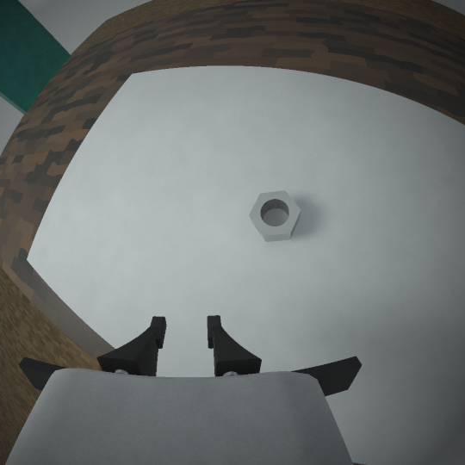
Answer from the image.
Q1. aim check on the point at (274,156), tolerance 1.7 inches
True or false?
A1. False

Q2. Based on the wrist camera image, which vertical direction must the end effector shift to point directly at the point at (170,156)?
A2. Up

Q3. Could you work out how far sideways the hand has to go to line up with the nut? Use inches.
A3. Right by 2.3 inches

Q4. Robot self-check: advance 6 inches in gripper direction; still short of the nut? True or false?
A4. False

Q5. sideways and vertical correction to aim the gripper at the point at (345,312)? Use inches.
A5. Right by 4.2 inches / down by 0.7 inches

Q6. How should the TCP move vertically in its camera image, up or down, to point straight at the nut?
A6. Up

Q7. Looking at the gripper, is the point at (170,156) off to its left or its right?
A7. Left

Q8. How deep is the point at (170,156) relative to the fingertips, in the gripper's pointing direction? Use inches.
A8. Around 5.8 inches

